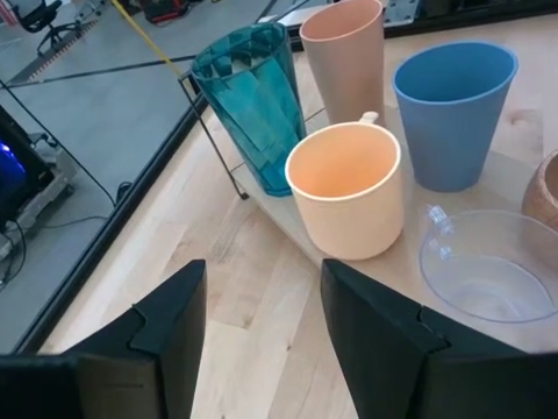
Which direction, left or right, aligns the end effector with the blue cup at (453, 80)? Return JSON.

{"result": "right"}

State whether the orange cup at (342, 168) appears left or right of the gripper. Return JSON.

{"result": "right"}

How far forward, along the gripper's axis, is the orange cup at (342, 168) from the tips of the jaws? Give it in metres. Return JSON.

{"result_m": 0.224}

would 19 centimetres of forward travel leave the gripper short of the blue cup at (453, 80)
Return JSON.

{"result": true}

